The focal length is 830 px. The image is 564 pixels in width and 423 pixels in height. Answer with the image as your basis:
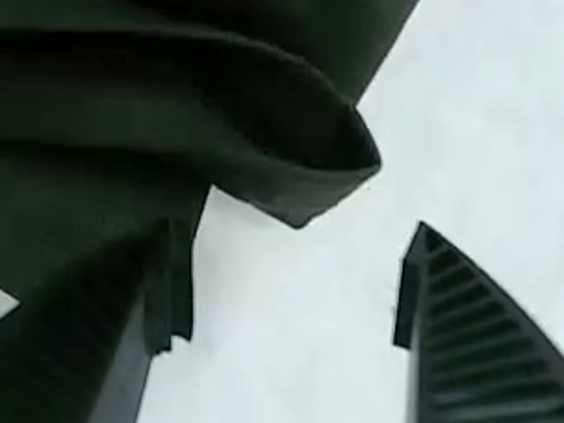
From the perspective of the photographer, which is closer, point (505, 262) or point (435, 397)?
point (435, 397)

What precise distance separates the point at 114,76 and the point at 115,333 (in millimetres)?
54

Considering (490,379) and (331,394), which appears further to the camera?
(331,394)

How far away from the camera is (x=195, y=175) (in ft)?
0.494

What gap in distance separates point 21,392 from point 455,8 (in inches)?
4.05

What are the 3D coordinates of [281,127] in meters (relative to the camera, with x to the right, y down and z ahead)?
(0.000, -0.015, 0.148)

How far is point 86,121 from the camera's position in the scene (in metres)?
0.143

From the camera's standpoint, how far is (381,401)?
172 millimetres

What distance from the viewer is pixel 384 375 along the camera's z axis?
6.71 inches

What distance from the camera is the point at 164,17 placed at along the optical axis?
0.144 meters

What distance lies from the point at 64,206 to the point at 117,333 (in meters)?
0.048

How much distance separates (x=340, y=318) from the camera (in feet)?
0.546

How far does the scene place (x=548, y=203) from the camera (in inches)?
6.52

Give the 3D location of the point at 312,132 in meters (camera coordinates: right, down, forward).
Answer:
(0.005, -0.014, 0.147)

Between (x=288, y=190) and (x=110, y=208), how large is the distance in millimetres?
32

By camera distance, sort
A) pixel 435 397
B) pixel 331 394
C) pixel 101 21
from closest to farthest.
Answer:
pixel 435 397 < pixel 101 21 < pixel 331 394

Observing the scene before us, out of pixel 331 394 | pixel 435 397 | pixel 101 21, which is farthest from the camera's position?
pixel 331 394

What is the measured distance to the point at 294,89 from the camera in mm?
143

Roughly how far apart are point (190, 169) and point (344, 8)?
0.040 meters

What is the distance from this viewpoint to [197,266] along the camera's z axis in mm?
160

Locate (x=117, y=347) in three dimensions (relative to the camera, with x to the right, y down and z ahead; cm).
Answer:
(-2.0, 1.7, 10.5)

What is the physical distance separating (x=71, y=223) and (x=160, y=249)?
0.030m

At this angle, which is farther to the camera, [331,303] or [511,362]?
[331,303]
